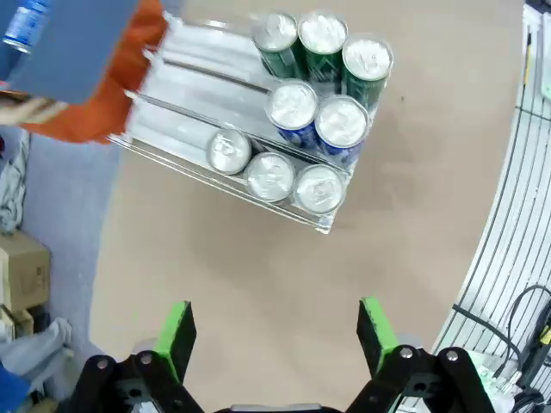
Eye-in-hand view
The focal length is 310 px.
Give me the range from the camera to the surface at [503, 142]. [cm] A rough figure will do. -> Around 38 cm
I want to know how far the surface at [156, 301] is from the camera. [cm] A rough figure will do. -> Around 50 cm
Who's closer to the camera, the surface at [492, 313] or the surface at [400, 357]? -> The surface at [400, 357]
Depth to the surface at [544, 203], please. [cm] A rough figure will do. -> Around 48 cm
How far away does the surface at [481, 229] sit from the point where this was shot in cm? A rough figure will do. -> Around 39 cm
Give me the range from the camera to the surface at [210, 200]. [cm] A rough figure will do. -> Around 47 cm
